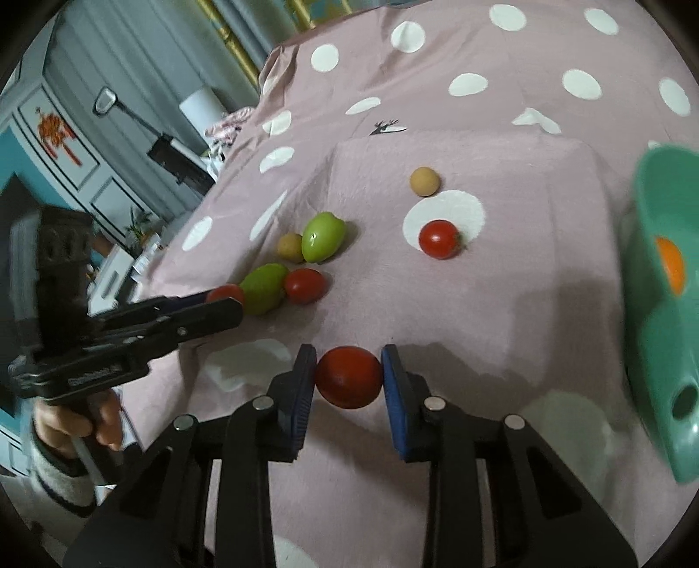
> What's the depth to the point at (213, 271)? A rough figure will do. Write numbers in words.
Twenty-nine centimetres
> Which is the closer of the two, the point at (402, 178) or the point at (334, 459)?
The point at (334, 459)
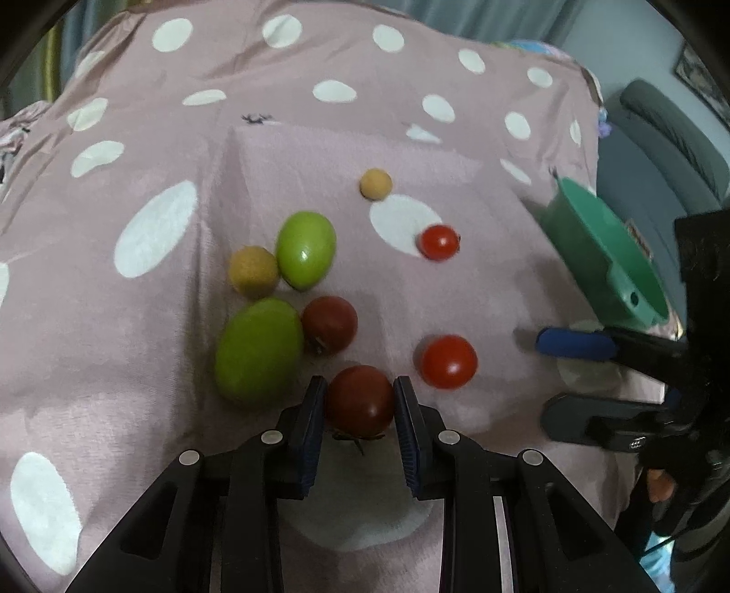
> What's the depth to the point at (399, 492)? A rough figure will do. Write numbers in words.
Nine centimetres
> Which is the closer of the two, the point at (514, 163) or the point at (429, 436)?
The point at (429, 436)
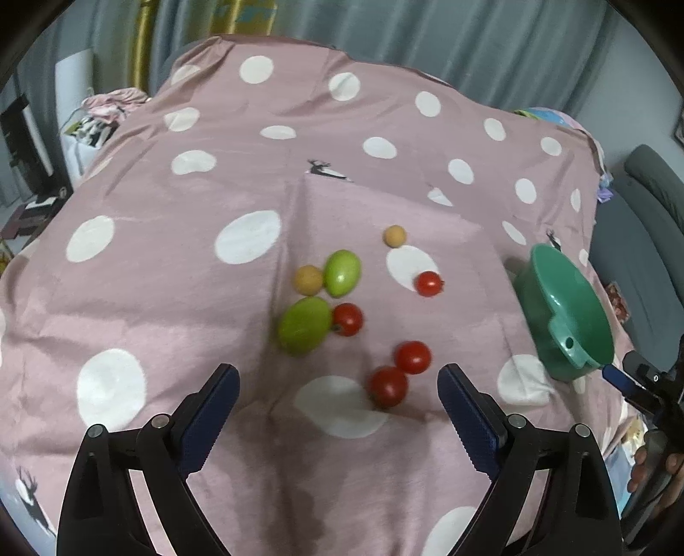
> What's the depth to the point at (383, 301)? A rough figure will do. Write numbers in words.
Twenty-six centimetres
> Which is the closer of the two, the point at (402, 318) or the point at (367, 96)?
The point at (402, 318)
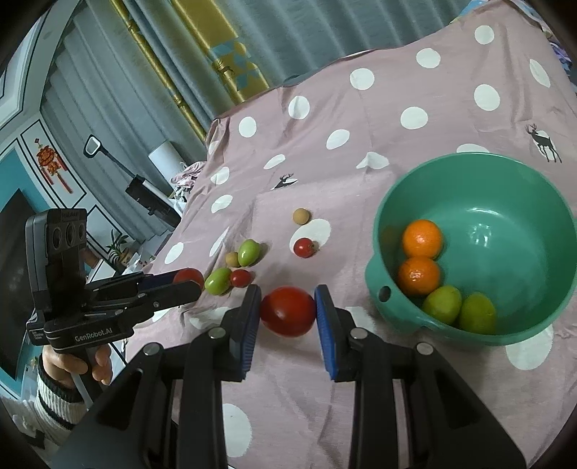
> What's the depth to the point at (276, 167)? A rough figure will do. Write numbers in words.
Fifty-nine centimetres
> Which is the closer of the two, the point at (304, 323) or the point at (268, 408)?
The point at (304, 323)
